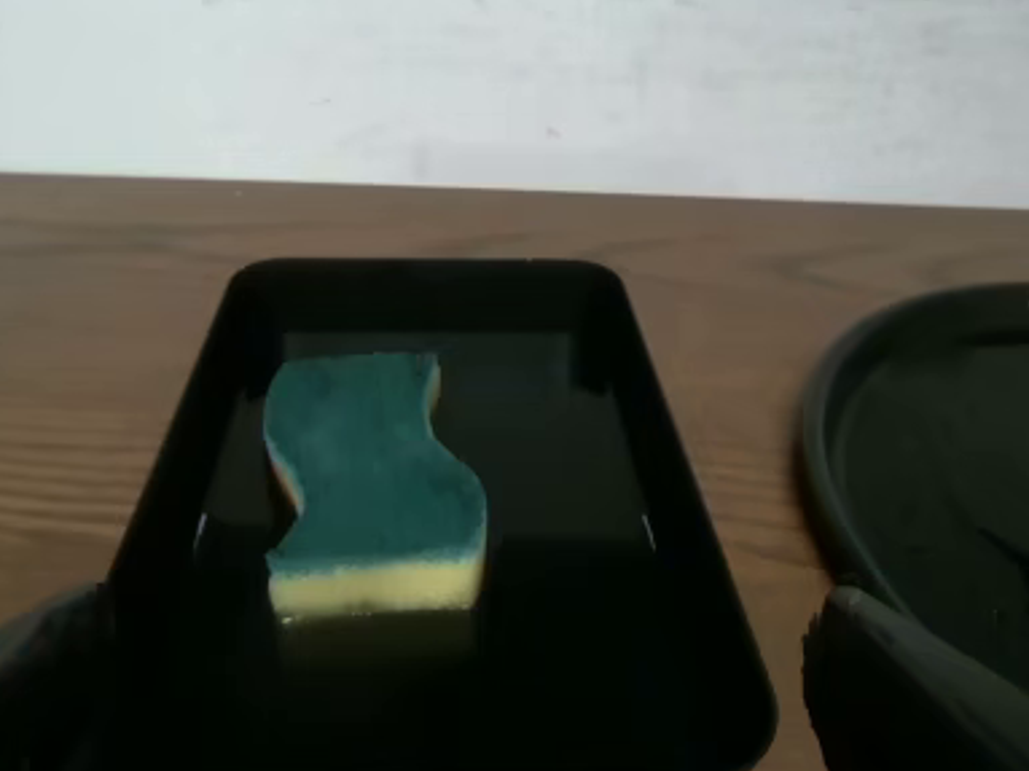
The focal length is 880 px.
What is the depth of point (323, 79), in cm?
57.9
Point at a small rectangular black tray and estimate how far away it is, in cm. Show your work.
Location: (587, 697)
Edge pixels: (127, 531), (713, 531)
Span in the image = 713 - 127 = 586 px
Real span ≈ 18.8 cm
Distance from the camera = focal length * real span / span in the image = 880 * 18.8 / 586 = 28.2 cm
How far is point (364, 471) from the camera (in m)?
0.32
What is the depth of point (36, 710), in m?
0.08
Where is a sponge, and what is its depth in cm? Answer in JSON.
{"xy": [380, 552], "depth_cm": 28.2}
